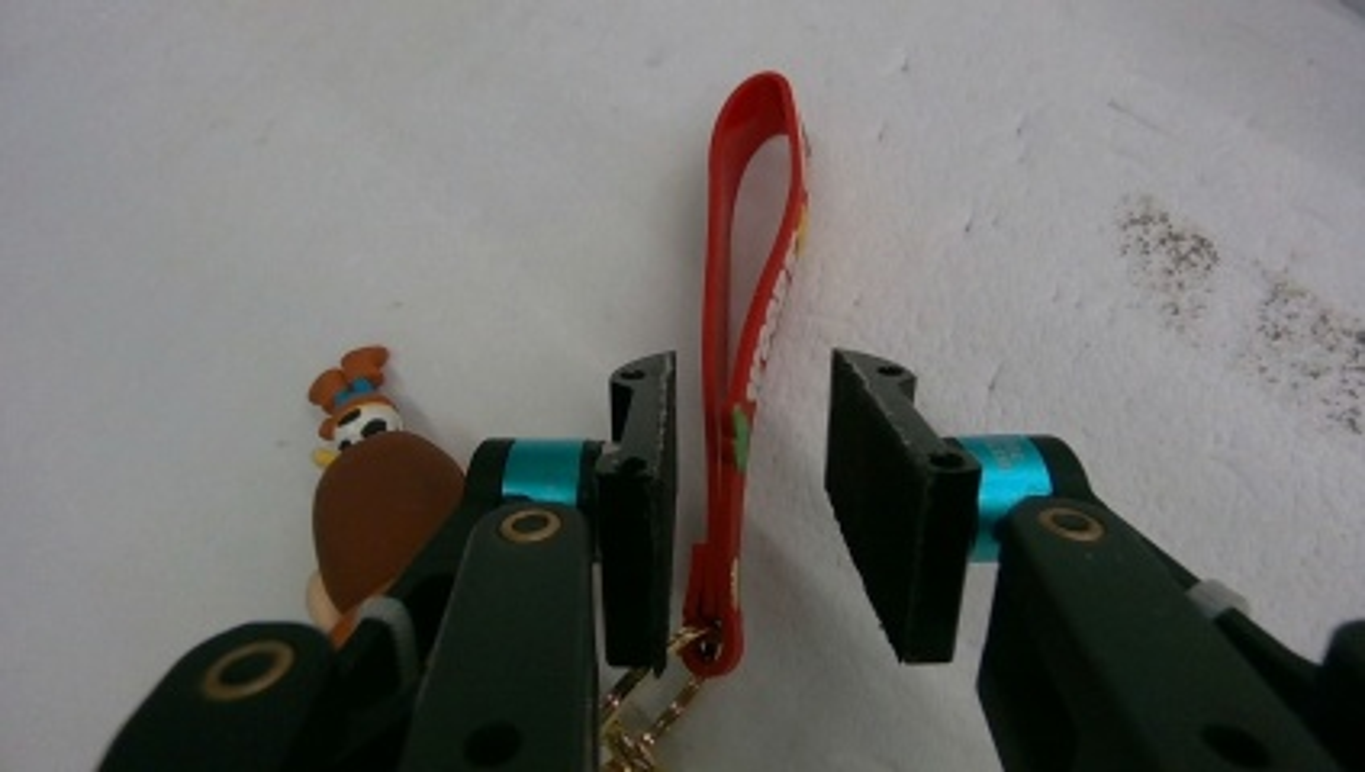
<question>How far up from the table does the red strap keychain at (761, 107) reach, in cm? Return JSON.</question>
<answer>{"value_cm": 2.1}</answer>
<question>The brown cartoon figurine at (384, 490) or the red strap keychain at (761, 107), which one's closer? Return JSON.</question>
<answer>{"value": "brown cartoon figurine"}</answer>
